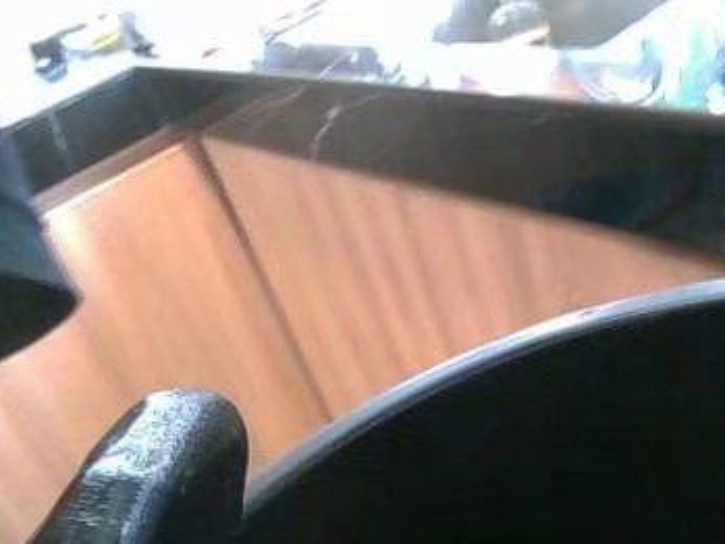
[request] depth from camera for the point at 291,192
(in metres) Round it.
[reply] 1.10 metres.
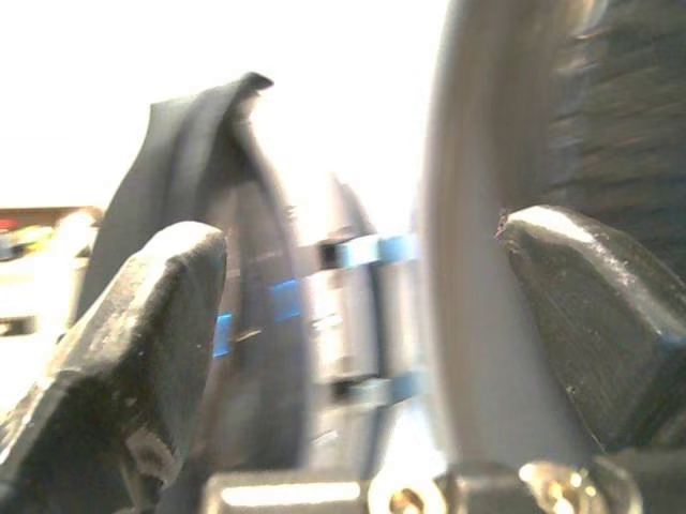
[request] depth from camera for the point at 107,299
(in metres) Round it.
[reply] 0.06 metres.
